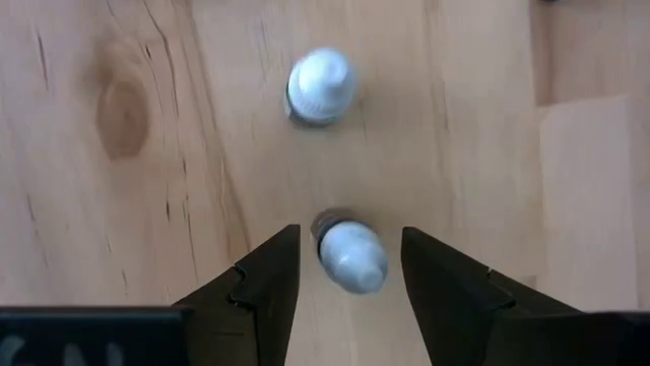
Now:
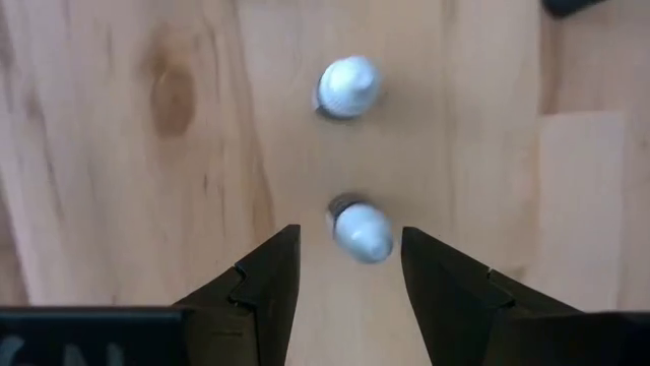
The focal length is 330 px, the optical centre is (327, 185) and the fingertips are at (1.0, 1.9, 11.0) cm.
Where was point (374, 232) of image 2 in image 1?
[365, 256]
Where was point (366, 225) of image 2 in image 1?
[355, 247]
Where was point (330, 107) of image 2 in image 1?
[303, 111]
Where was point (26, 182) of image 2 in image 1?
out of view
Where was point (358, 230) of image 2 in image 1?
[346, 254]
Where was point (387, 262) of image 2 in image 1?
[381, 291]
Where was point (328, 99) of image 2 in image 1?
[300, 102]
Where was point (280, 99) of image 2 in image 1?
[248, 107]
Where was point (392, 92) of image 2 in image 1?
[373, 94]
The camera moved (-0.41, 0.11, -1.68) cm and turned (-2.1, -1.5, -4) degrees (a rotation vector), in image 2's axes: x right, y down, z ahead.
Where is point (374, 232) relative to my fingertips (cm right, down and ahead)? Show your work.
Match in image 1: (365, 256)
Lens distortion: small
With the camera's turn undone = (365, 256) rotated by (2.1, 1.5, 4) degrees = (369, 246)
Shift in y = 246 − 232 = 14 px
Pixels from centre = 246 − 185 = 61 px
Depth = (focal length × move down − pixels from centre × move ahead) ÷ shift = (330 × 0.11 − 61 × (-1.68)) ÷ 14 = (36.3 − (-102.48)) ÷ 14 = 138.78 ÷ 14 = 9.9 cm
Right of the camera = (x − centre x) × depth ÷ focal length = (374 − 327) × 9.9 ÷ 330 = 1.4 cm
Down from the camera = (y − centre y) × depth ÷ focal length = (232 − 185) × 9.9 ÷ 330 = 1.4 cm
From the fingertips = (right, down, depth) − fingertips = (1.4, 1.4, 9.9) − (1.0, 1.9, 11.0) = (0.4, -0.5, -1.1) cm
Between the fingers? yes
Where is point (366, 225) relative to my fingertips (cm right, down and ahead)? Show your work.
Match in image 1: (355, 247)
Lens distortion: small
With the camera's turn undone = (355, 247) rotated by (2.1, 1.5, 4) degrees = (360, 237)
Shift in y = 237 − 225 = 12 px
Pixels from centre = 237 − 185 = 52 px
Depth = (focal length × move down − pixels from centre × move ahead) ÷ shift = (330 × 0.11 − 52 × (-1.68)) ÷ 12 = (36.3 − (-87.36)) ÷ 12 = 123.66 ÷ 12 = 10.3 cm
Right of the camera = (x − centre x) × depth ÷ focal length = (366 − 327) × 10.3 ÷ 330 = 1.2 cm
Down from the camera = (y − centre y) × depth ÷ focal length = (225 − 185) × 10.3 ÷ 330 = 1.2 cm
From the fingertips = (right, down, depth) − fingertips = (1.2, 1.2, 10.3) − (1.0, 1.9, 11.0) = (0.2, -0.7, -0.7) cm
Between the fingers? yes
